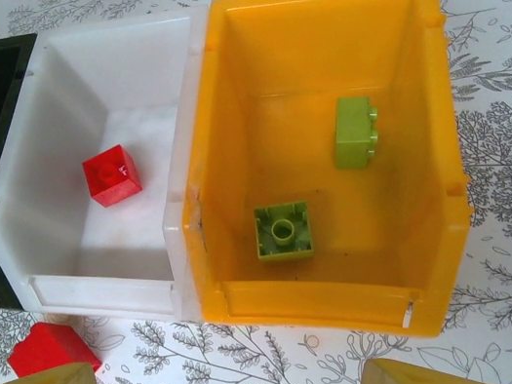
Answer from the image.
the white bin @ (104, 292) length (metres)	0.18
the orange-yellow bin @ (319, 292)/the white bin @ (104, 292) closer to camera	orange-yellow bin
